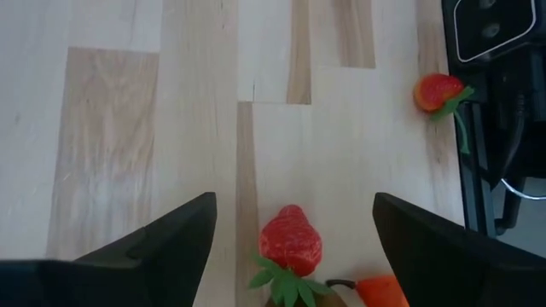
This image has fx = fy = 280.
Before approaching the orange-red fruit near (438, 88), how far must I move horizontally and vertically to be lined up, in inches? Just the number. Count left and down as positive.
[-3.4, -1.5]

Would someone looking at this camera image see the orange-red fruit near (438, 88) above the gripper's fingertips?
yes

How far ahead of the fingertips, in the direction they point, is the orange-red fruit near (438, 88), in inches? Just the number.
2.8

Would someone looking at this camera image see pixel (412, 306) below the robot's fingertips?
yes

